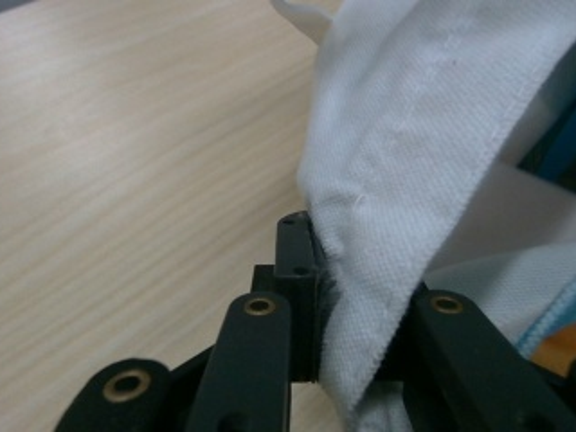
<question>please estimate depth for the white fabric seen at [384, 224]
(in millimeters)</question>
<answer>That's 82 mm.</answer>
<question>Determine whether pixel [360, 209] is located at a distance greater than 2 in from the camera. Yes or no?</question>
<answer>yes</answer>
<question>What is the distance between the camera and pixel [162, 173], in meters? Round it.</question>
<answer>Roughly 0.22 m.</answer>
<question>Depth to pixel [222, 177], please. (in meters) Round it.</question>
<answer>Looks like 0.21 m.</answer>
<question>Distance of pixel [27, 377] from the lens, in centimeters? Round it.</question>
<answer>It's roughly 16 cm from the lens.</answer>
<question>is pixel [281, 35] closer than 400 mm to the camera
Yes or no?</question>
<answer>yes</answer>
